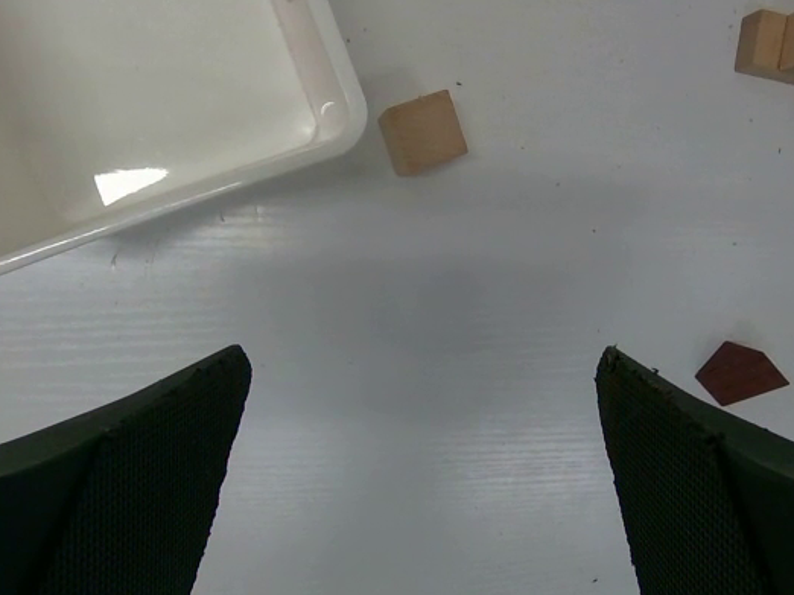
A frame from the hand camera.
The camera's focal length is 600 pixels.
> Camera view: the white tray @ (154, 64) left or right of the gripper?
Left, as far as I can tell.
> nearest to the jaws — the maroon block or the tan cube @ (420, 128)?
The closer one is the tan cube.
> I need the approach-axis distance from the fingertips to the white tray. [inches]
Estimated 6.3 inches.
